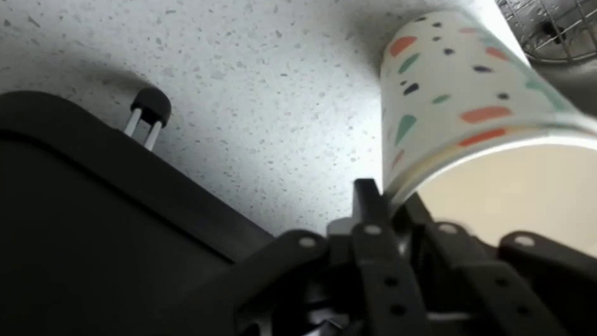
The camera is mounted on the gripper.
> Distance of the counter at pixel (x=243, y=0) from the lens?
about 22.1 cm
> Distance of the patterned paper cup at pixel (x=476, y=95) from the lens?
about 15.3 cm
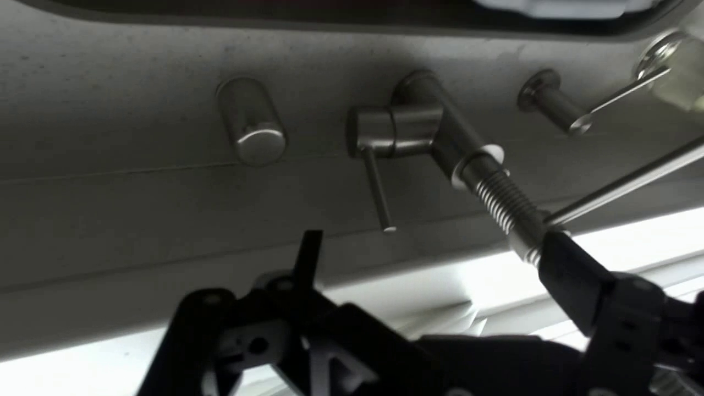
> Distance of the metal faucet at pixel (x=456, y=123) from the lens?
about 33.6 cm
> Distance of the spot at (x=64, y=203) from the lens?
about 30.8 cm
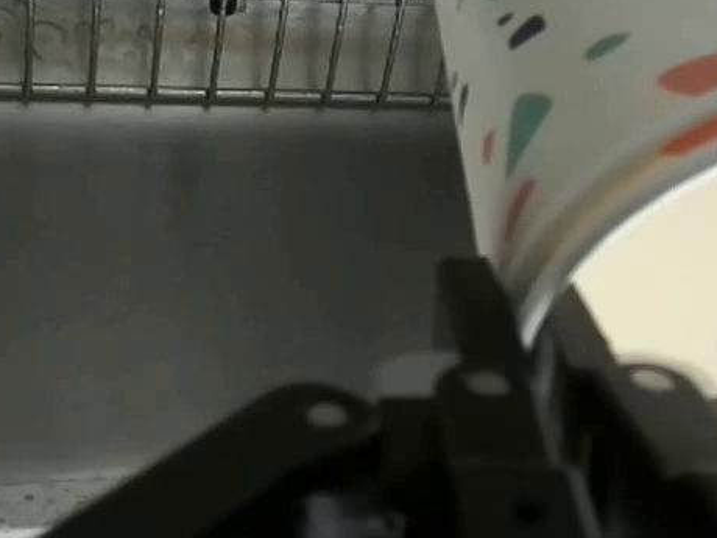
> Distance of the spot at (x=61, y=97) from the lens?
about 48.9 cm
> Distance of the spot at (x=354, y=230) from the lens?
about 48.2 cm
